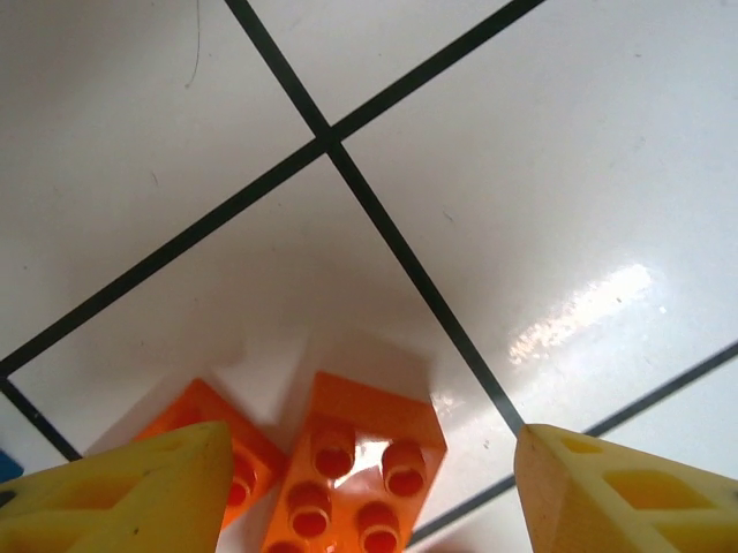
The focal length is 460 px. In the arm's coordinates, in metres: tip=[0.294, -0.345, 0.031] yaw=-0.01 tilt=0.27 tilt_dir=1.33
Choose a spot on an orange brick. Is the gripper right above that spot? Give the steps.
Orange brick: pixel (370, 448)
Spot straight below the gripper: (373, 443)
Error right in the picture ~ 0.000 m
Error up in the picture ~ -0.002 m
Picture right, in the arm's axes = (cos(yaw), sin(yaw)) = (cos(-0.01), sin(-0.01)) = (1.000, -0.010)
Picture up, in the arm's axes = (-sin(yaw), cos(yaw)) = (0.010, 1.000)
Move = error right * picture right + error up * picture up = 0.000 * (1.000, -0.010) + (-0.002) * (0.010, 1.000) = (0.000, -0.002) m
Goal = tip + move = (0.294, -0.345) + (0.000, -0.002) = (0.294, -0.347) m
Length of the move = sqrt(0.000**2 + (-0.002)**2) = 0.002 m
Lined up (within 0.02 m)? 0.002 < 0.02, so yes
